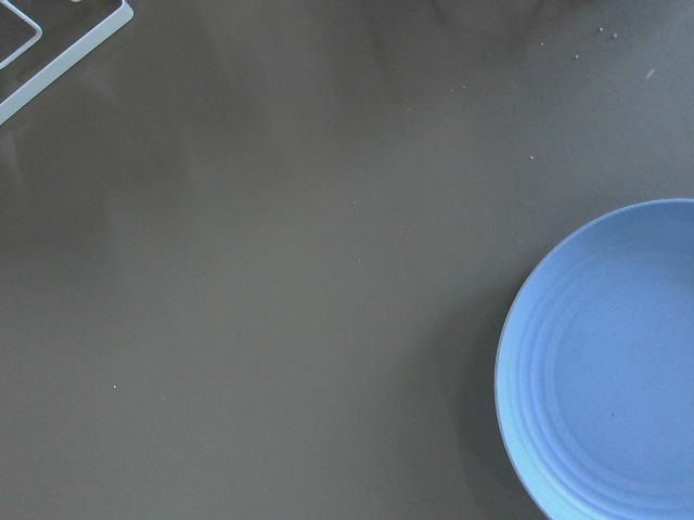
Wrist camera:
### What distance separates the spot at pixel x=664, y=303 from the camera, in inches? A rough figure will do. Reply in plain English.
From the lens, the spot at pixel x=664, y=303 is about 13 inches away.

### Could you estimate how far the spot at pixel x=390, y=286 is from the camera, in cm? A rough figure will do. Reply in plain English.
Relative to the camera, the spot at pixel x=390, y=286 sits at a depth of 34 centimetres.

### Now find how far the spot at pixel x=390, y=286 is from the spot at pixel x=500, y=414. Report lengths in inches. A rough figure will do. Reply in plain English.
Between the spot at pixel x=500, y=414 and the spot at pixel x=390, y=286, the distance is 4 inches.

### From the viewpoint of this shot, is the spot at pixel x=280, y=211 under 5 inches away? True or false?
False.

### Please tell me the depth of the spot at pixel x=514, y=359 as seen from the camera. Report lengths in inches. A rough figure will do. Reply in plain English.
The distance from the camera to the spot at pixel x=514, y=359 is 13 inches.

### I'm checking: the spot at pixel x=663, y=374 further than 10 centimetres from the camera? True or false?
True.

